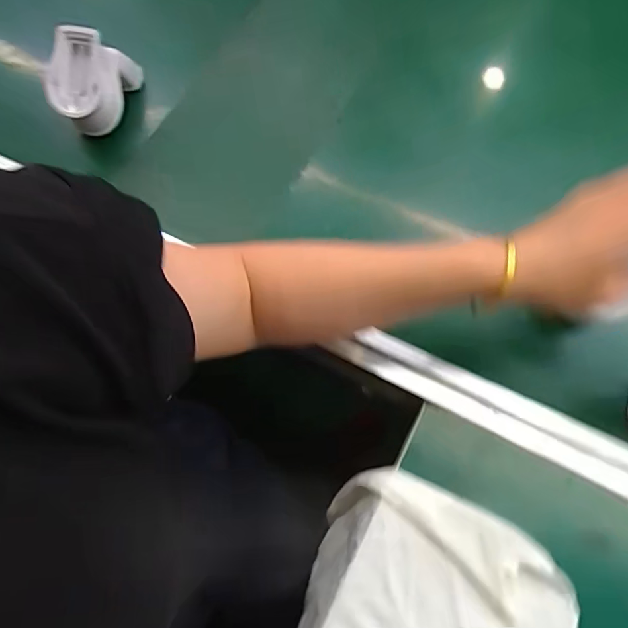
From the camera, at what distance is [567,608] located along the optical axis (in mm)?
347

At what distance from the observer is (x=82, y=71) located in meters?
0.480

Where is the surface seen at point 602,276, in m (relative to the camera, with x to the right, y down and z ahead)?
(0.202, -0.024, 0.343)

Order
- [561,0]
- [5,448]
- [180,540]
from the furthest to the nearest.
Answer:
[561,0]
[180,540]
[5,448]

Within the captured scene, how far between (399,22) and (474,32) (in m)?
0.168

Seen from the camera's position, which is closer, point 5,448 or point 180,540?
point 5,448

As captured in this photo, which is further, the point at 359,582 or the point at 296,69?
the point at 296,69

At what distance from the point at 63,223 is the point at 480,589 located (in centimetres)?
39.3

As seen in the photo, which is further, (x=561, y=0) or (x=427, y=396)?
(x=561, y=0)

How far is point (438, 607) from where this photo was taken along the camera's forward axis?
353 millimetres

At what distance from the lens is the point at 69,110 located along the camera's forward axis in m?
0.499

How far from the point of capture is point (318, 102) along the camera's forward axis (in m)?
1.272

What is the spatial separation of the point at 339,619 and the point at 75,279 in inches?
12.67

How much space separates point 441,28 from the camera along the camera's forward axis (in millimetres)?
1022

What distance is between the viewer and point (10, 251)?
0.589ft

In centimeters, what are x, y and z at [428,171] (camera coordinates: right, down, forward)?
(31.2, -39.1, 135.5)

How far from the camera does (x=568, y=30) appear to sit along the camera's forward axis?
105.1 centimetres

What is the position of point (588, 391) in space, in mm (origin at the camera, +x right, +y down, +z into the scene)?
(267, 79, 463)

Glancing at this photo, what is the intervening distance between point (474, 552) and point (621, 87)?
1.195m

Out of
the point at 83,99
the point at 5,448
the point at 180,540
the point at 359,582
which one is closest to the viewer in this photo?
the point at 5,448

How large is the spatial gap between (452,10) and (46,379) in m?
1.085

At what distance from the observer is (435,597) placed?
1.165ft

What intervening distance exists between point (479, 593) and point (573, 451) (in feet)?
0.498
